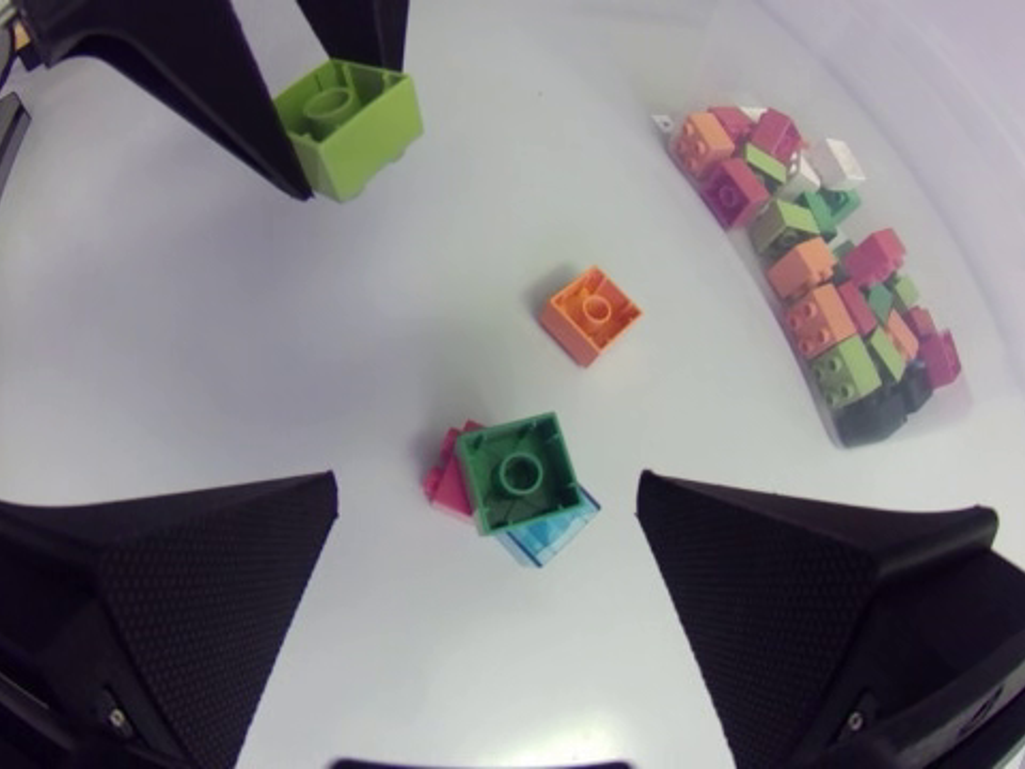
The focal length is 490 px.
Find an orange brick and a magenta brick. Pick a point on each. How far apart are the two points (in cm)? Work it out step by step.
Orange brick: pixel (590, 310), depth ≈ 21.5 cm
Magenta brick: pixel (733, 189), depth ≈ 24.4 cm
Difference in the image plane ≈ 12.2 cm
Depth difference = 24.4 - 21.5 = 2.9 cm
Distance = √(difference in the image plane² + depth difference²) = √(12.2² + 2.9²) = 12.5 cm
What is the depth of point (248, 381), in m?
0.19
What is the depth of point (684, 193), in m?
0.28
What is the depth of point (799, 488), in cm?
21.2
